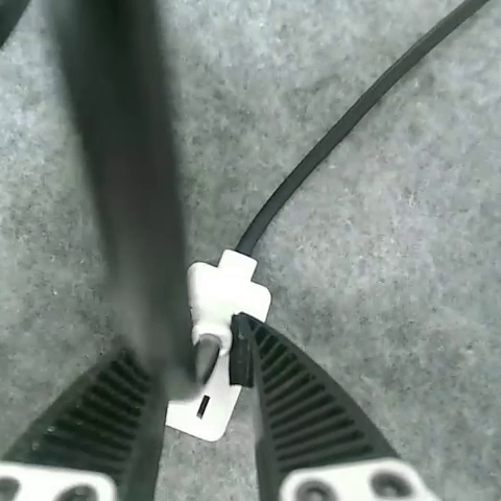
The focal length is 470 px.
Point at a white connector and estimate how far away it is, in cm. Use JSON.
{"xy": [225, 295], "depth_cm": 14.0}
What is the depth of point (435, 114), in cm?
15.9
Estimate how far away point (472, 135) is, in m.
0.160
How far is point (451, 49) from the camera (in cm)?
15.9
